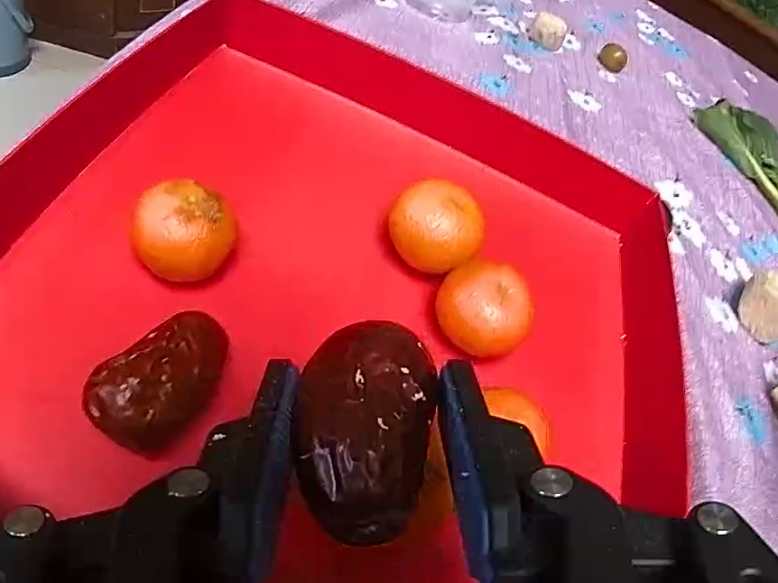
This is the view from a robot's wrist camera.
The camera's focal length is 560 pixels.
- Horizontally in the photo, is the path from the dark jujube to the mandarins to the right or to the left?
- Right.
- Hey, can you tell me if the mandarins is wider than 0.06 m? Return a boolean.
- False
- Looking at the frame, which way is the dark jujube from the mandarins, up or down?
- Down.
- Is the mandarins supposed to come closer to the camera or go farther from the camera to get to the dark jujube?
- Closer.
